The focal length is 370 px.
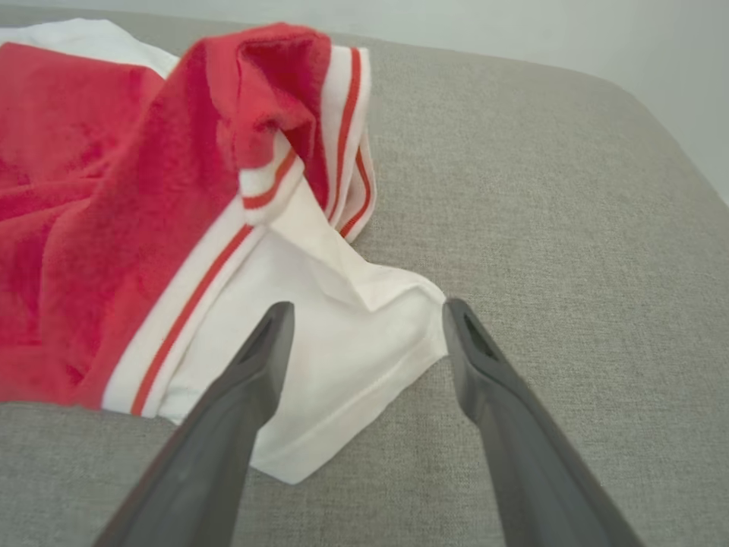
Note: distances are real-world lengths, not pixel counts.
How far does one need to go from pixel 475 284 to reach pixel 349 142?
9.8 cm

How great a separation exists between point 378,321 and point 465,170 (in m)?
0.141

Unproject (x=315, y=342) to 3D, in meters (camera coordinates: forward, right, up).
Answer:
(0.147, -0.019, -0.027)

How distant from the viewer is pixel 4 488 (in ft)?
0.423

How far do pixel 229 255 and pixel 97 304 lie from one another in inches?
1.91

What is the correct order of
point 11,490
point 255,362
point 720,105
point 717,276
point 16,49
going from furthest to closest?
point 720,105 > point 717,276 > point 16,49 > point 11,490 > point 255,362

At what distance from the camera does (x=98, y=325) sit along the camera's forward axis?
5.31 inches

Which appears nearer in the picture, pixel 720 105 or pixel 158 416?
pixel 158 416

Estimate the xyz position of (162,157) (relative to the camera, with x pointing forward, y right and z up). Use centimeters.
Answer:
(13.0, -6.8, 3.9)

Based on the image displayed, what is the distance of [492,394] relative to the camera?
0.254ft

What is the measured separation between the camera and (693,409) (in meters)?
0.164

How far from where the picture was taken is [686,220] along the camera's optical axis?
252 millimetres

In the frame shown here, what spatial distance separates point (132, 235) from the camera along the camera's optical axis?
135 millimetres

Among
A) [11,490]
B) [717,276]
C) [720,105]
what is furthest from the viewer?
[720,105]

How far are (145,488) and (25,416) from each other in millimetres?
131

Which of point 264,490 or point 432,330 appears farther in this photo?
point 432,330

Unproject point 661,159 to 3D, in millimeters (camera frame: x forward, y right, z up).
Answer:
(304, 252, 97)

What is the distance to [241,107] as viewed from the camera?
107mm

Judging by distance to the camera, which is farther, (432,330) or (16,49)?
(16,49)

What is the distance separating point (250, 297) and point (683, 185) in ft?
1.117

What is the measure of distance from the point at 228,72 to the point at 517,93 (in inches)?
11.71

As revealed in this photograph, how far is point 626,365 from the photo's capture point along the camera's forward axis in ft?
0.568

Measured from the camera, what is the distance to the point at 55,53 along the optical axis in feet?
0.614
